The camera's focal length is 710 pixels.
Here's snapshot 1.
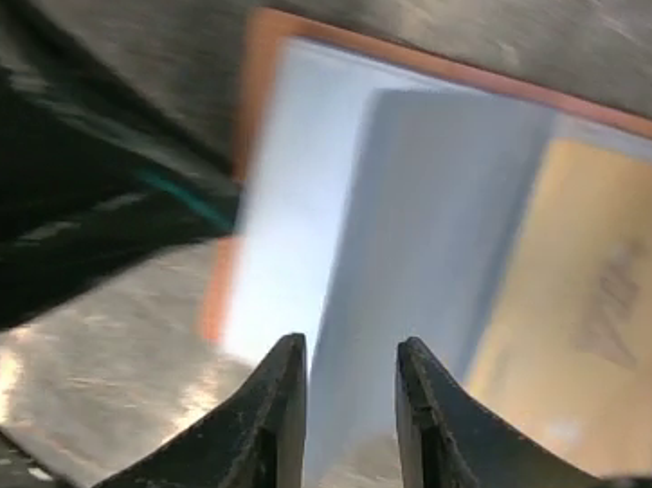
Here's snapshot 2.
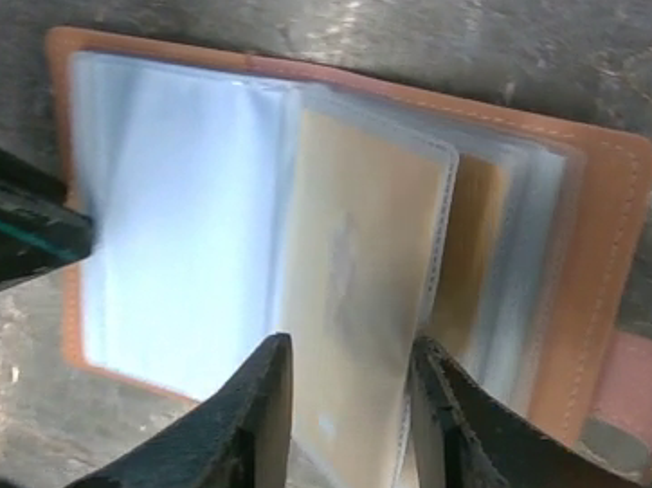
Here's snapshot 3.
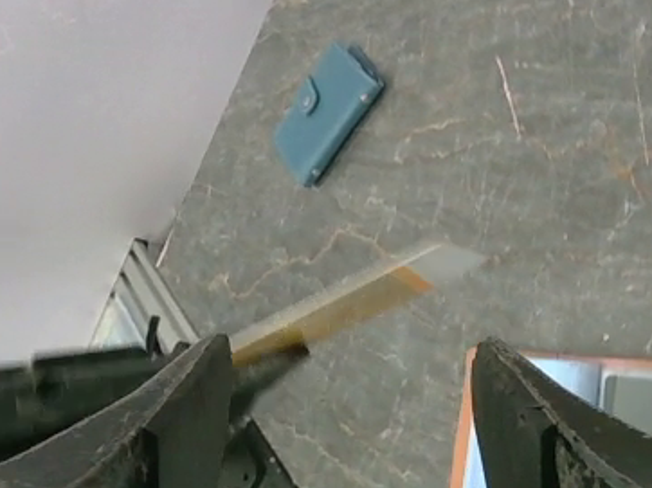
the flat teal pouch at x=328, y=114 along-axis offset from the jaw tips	0.376 m
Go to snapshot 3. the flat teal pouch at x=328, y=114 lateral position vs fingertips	left by 0.018 m
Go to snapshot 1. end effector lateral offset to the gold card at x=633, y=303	right by 0.072 m
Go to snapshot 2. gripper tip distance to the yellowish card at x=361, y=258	0.028 m
